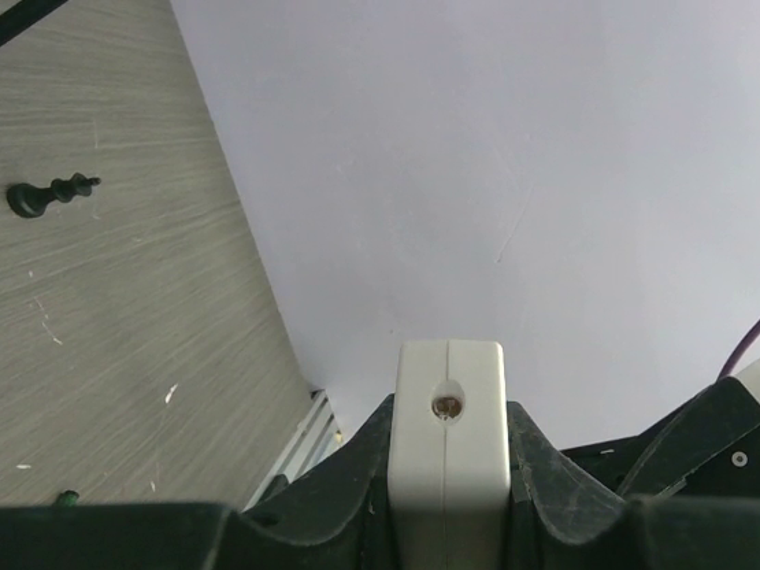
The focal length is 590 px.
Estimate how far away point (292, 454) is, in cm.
75.8
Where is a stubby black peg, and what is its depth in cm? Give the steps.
Location: (30, 197)
Edges: (9, 204), (91, 188)
Apparent size = √((91 - 9)² + (204 - 188)²) = 84 px
Real size ≈ 5.7 cm
Depth = focal length · real size / apparent size = 590 · 5.7 / 84 = 40.0 cm
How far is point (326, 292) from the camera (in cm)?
83.6
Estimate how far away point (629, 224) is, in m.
0.797
